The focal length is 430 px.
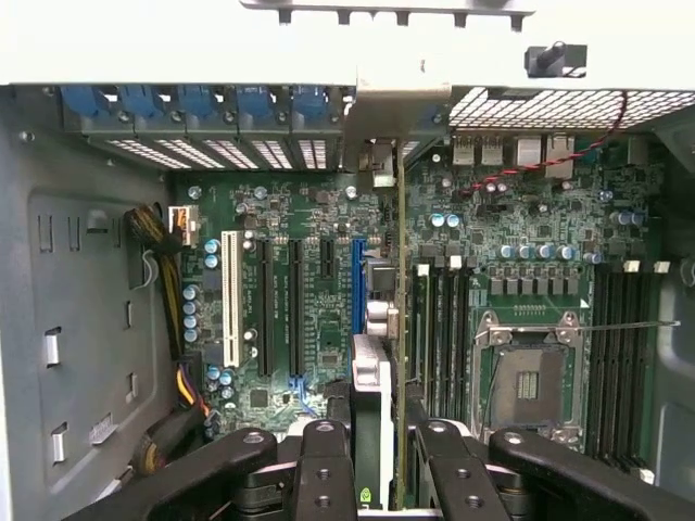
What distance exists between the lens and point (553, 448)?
96mm

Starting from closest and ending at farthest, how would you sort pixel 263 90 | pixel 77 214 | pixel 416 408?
1. pixel 416 408
2. pixel 263 90
3. pixel 77 214

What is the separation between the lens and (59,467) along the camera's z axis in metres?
0.16

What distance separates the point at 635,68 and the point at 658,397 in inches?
10.05

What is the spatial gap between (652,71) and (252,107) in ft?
0.43

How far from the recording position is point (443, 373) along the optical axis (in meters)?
0.28

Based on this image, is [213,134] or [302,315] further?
[302,315]

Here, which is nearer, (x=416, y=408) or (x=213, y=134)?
(x=416, y=408)

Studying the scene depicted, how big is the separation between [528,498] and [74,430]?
171mm

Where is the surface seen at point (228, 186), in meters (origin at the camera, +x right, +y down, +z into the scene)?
(-0.075, -0.051, 0.273)

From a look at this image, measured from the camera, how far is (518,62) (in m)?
0.13

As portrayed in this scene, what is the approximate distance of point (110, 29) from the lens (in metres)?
0.12

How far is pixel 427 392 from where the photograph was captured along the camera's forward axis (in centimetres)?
28.4

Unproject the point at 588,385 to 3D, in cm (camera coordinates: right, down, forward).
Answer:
(16.7, 8.3, 29.3)

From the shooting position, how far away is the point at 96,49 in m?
0.12

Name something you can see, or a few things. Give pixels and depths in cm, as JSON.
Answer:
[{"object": "gpu", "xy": [369, 375], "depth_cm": 13.0}, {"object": "motherboard", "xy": [316, 217], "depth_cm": 27.7}]

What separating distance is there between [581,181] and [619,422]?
0.17 metres

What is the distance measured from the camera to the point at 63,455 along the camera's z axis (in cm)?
16.4
